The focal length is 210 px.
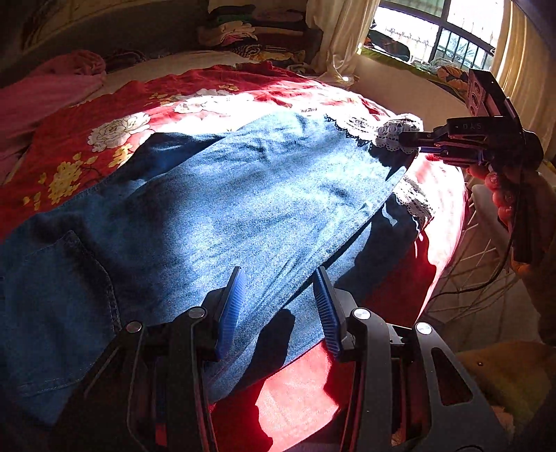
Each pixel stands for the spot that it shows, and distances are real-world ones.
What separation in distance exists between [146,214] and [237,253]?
6.8 cm

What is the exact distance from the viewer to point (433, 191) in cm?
25.5

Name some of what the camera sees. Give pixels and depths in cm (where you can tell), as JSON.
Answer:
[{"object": "white wire rack", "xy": [487, 250]}, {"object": "red floral bedspread", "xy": [104, 138], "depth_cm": 21.6}, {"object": "pink blanket", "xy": [52, 90]}, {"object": "back pocket", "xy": [58, 313]}, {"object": "lace hem", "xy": [389, 134]}, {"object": "curtained window", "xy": [434, 31]}]

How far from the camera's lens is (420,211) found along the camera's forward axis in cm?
20.8

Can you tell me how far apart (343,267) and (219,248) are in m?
0.091

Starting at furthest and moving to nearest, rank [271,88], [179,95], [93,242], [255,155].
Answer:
[271,88] → [179,95] → [255,155] → [93,242]

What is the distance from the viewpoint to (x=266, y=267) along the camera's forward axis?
0.430ft

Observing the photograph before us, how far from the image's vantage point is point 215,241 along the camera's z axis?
5.22 inches

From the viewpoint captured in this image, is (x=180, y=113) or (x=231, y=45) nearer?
(x=180, y=113)

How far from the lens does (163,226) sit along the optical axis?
0.123 meters

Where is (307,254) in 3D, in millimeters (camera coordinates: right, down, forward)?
(20, 21, 141)

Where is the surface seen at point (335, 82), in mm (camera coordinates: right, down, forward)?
(418, -996, 1263)

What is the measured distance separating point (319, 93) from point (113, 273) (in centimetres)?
47.4

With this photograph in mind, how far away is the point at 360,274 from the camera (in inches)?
6.04

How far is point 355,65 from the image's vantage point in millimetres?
1344

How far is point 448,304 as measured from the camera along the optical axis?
20.95 inches

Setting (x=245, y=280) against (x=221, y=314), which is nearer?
(x=221, y=314)

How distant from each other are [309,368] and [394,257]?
0.119 metres
